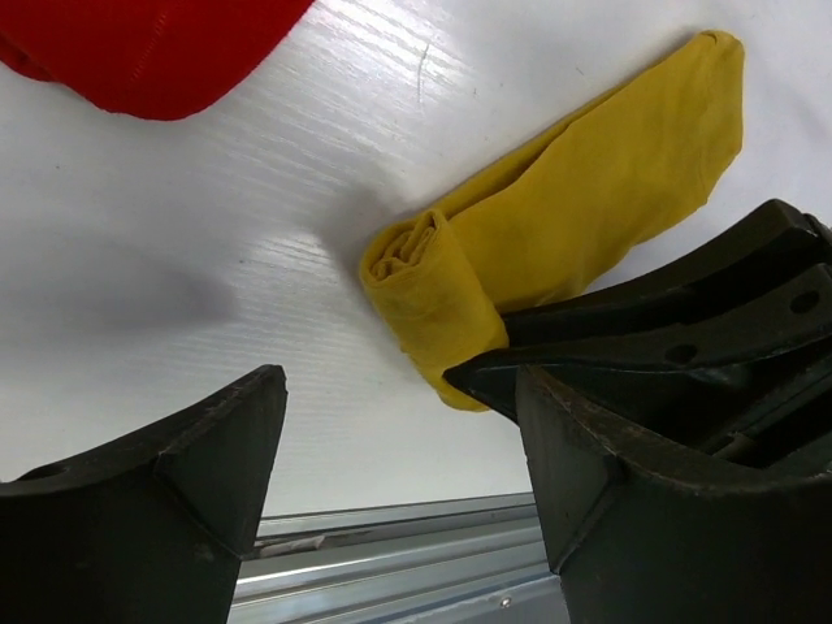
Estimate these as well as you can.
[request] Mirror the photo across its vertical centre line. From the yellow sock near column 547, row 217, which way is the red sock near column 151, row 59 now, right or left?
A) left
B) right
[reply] B
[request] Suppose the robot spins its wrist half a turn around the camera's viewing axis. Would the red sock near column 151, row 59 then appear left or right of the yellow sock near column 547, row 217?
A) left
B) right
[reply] B
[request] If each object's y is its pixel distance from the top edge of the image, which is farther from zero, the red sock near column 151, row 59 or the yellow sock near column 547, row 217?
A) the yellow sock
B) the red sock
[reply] A
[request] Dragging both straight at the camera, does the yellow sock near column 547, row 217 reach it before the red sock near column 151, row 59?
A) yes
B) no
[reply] B
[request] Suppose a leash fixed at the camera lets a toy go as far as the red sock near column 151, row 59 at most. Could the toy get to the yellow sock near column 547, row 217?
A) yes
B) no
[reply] B
